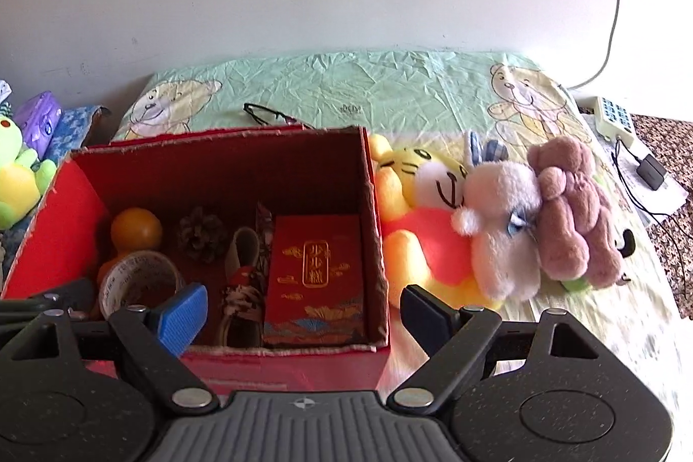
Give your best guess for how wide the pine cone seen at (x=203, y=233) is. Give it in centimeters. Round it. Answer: 5 centimeters wide.
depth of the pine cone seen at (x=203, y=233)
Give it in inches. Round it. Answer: Roughly 14 inches.
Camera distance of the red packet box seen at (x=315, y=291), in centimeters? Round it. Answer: 30 centimeters.
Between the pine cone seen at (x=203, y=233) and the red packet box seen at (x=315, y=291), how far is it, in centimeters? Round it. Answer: Best guess: 12 centimeters.
